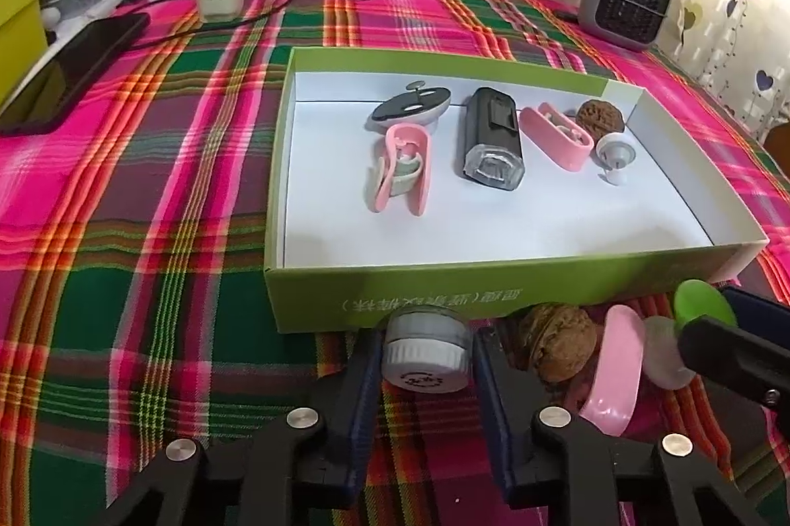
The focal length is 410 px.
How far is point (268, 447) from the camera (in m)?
0.067
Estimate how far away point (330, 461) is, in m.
0.070
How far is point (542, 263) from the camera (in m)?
0.122
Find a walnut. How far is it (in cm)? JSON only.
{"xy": [558, 342], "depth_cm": 12.2}
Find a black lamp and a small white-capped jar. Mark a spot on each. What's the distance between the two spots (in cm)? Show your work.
Black lamp: pixel (491, 146), depth ≈ 18.2 cm
Small white-capped jar: pixel (426, 365), depth ≈ 10.6 cm
Offset in the image plane ≈ 8.2 cm
Depth offset = 18.2 - 10.6 = 7.6 cm
Distance = √(offset in the image plane² + depth offset²) = √(8.2² + 7.6²) = 11.2 cm
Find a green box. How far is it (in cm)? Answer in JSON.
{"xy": [493, 295], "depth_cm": 13.1}
